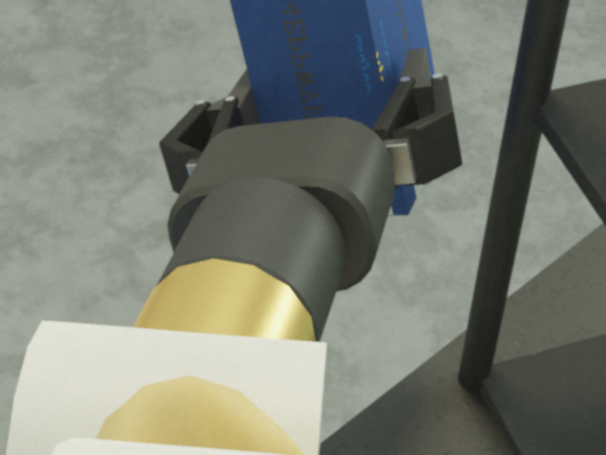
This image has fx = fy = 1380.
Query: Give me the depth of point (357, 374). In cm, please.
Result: 170cm
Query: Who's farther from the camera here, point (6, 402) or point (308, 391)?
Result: point (6, 402)
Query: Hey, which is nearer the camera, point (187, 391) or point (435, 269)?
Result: point (187, 391)
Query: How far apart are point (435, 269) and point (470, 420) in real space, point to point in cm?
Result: 99cm
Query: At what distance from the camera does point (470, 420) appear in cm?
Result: 84cm
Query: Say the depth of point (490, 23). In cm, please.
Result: 219cm
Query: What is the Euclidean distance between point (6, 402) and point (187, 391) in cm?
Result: 131cm
